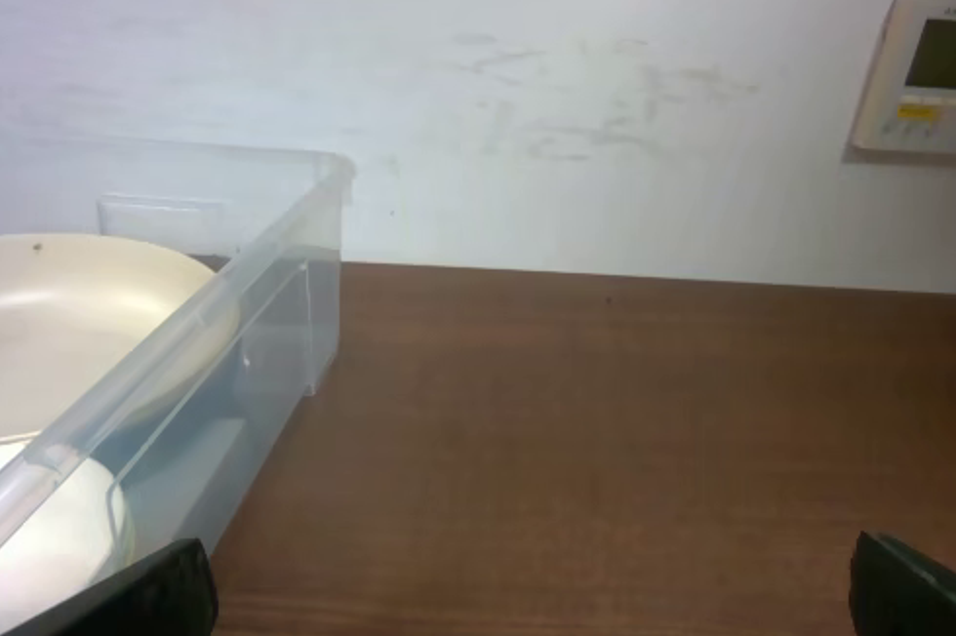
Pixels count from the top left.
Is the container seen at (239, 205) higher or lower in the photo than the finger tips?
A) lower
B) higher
B)
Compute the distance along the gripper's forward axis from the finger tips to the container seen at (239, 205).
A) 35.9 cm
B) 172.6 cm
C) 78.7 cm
A)
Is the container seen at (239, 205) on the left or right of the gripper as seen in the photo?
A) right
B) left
B)
